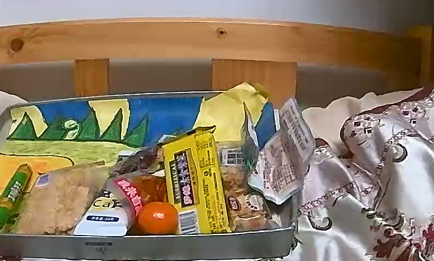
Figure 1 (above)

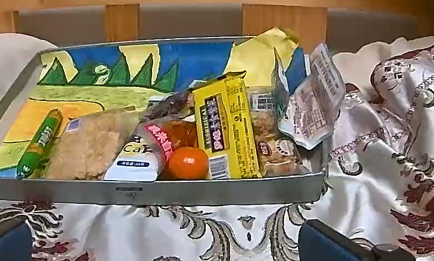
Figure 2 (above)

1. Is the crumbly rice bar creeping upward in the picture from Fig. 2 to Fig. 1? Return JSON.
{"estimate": "no"}
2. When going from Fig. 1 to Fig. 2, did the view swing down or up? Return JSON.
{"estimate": "down"}
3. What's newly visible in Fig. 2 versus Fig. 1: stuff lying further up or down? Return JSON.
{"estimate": "down"}
